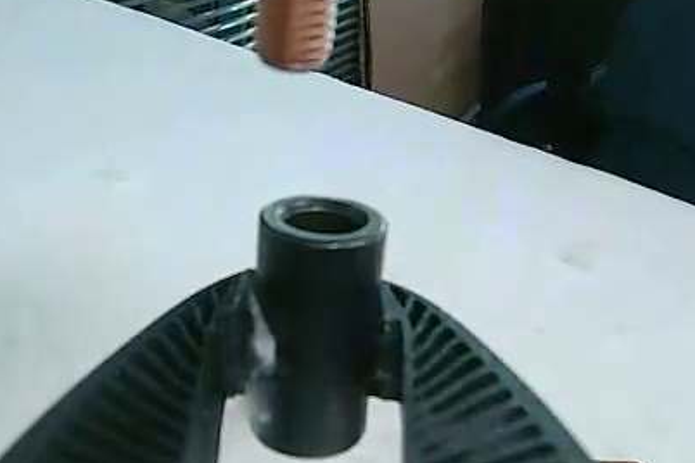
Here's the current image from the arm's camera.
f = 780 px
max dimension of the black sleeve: 4 cm.
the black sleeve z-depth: 11 cm.
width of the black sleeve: 2 cm.
